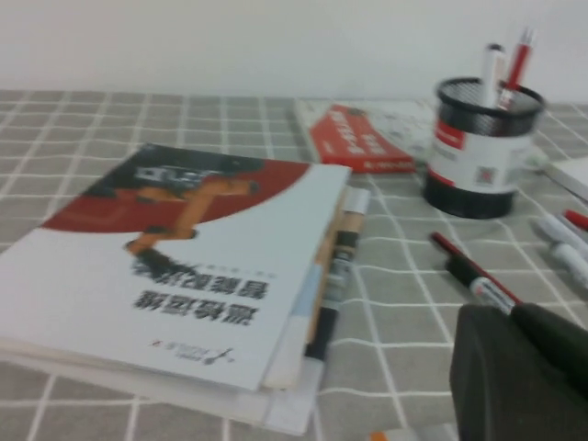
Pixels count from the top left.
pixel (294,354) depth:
12.5 inches
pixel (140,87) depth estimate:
28.7 inches
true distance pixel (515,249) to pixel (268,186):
8.3 inches
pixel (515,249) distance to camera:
17.8 inches
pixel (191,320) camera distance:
13.4 inches
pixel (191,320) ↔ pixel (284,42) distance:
18.7 inches
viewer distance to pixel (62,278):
14.7 inches
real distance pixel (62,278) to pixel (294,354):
6.6 inches
